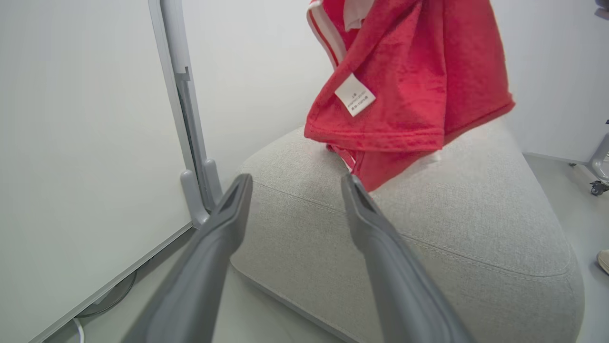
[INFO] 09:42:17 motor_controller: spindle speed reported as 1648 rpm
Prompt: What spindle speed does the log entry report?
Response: 1648 rpm.

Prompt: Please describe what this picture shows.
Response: A piece of red fabric with a white label is seen above a light grey upholstered surface, with two dark gripper fingers in the foreground and white panels behind.

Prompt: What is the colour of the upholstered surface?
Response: Light grey.

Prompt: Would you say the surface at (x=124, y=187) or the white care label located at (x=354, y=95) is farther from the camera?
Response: The surface at (x=124, y=187)

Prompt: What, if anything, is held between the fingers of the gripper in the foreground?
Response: Nothing; the gripper is open.

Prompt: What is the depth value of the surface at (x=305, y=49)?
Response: About 40.8 in

